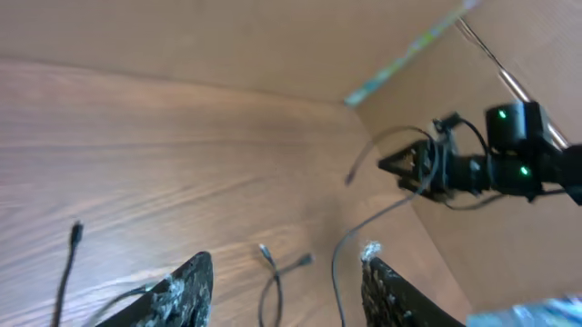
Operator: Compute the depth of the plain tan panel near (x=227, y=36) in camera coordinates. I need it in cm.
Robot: 60.2
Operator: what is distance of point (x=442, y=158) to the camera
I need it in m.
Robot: 0.445
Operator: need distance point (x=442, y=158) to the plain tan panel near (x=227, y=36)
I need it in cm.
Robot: 46.5
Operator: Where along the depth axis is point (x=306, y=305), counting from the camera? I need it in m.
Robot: 0.547
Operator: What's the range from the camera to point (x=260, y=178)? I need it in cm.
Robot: 64.7
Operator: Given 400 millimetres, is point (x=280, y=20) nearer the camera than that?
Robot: nope
